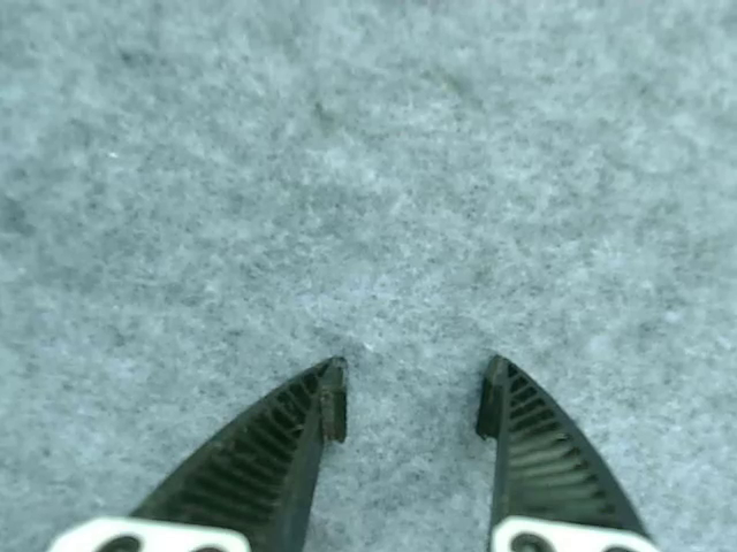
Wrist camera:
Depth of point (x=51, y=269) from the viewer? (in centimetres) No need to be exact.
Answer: Point (x=51, y=269) sits about 11 centimetres away.
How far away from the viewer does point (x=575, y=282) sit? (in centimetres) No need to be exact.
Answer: Approximately 12 centimetres.
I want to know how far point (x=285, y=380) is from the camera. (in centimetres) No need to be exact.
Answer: Depth: 12 centimetres.
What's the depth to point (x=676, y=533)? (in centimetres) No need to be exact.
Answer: About 13 centimetres.
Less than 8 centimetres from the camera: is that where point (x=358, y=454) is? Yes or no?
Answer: no
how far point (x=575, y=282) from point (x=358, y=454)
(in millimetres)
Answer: 64 millimetres
